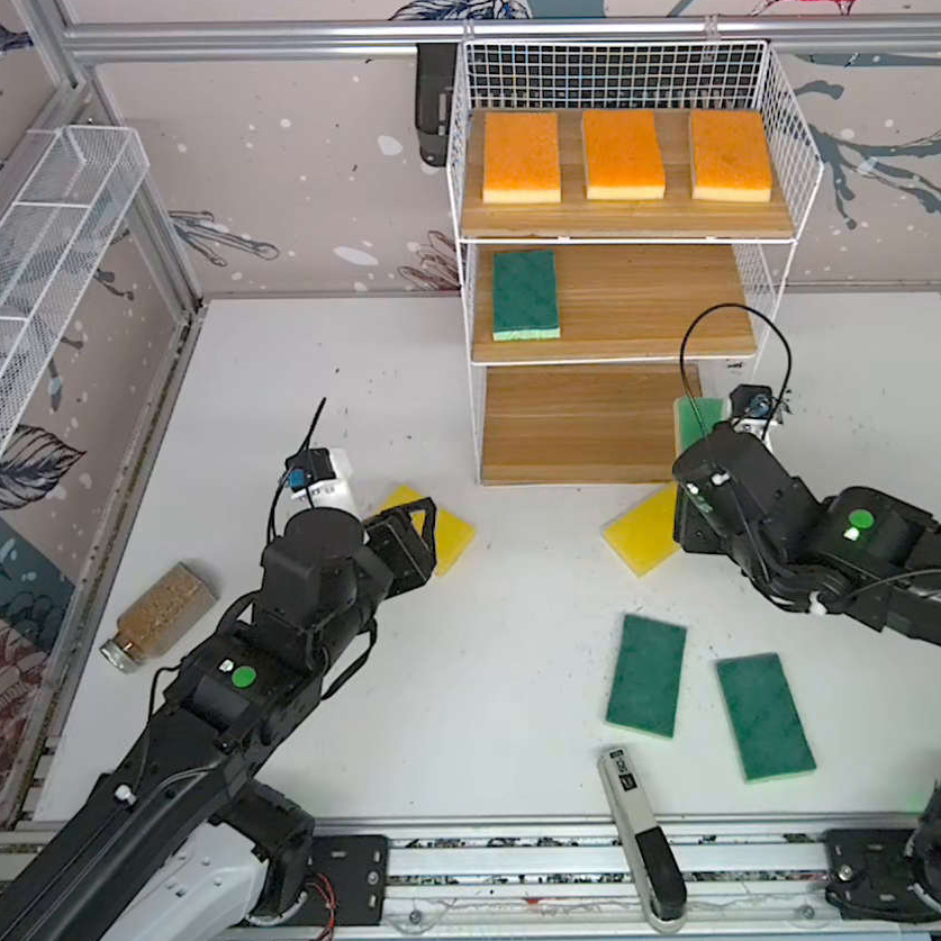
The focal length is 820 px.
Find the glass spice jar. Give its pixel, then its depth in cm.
(173, 605), 87.8 cm
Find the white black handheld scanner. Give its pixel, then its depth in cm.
(661, 889), 69.3 cm
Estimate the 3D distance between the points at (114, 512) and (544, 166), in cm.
74.1
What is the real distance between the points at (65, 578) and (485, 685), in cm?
52.4
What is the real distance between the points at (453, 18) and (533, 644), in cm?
72.5
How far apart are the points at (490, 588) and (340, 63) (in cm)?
65.6
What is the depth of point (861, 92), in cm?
103.6
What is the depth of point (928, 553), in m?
0.517
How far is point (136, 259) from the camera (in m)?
1.173
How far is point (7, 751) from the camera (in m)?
0.862
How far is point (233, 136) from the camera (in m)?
1.077
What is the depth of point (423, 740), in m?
0.846
